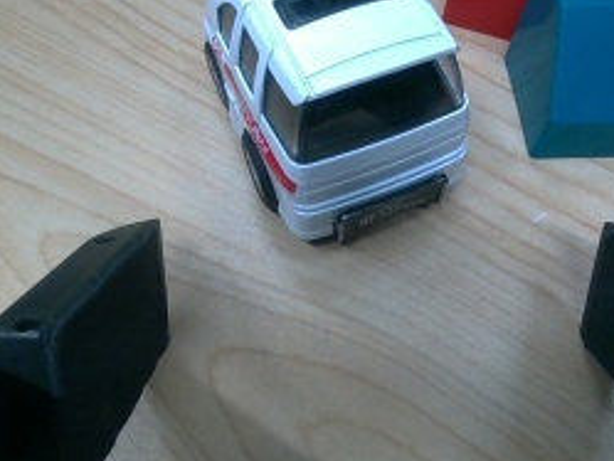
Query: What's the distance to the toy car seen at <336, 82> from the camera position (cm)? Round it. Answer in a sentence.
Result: From where the picture was taken, the toy car seen at <336, 82> is about 8 cm away.
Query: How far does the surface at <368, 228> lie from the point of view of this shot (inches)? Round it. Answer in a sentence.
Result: In this image, the depth of the surface at <368, 228> is roughly 4 in.
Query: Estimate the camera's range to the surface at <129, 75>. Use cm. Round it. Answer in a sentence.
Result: Along the camera's viewing axis, the surface at <129, 75> is 13 cm out.
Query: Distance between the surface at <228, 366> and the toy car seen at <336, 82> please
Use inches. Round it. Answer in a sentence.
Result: distance from the surface at <228, 366> to the toy car seen at <336, 82> is roughly 2 in
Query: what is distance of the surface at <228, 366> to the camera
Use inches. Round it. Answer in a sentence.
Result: The surface at <228, 366> appears at a camera distance of 4 in.
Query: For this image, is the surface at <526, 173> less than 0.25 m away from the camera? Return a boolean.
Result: true
